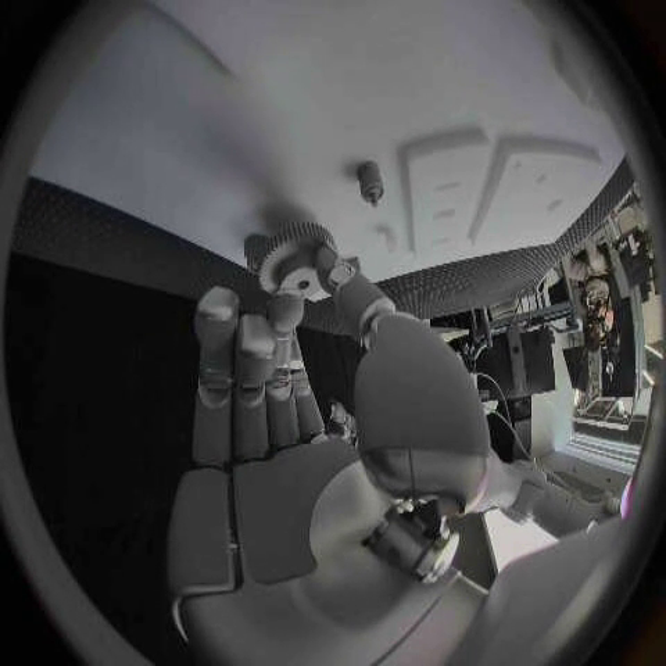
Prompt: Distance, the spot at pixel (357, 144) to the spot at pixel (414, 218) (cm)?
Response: 7.0 cm

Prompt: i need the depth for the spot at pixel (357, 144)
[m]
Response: 0.077 m

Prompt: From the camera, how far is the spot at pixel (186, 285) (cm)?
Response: 19.1 cm

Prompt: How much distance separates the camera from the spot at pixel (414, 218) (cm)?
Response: 12.4 cm

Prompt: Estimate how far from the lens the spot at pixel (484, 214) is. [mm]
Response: 114 mm

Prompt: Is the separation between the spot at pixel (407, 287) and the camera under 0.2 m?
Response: no

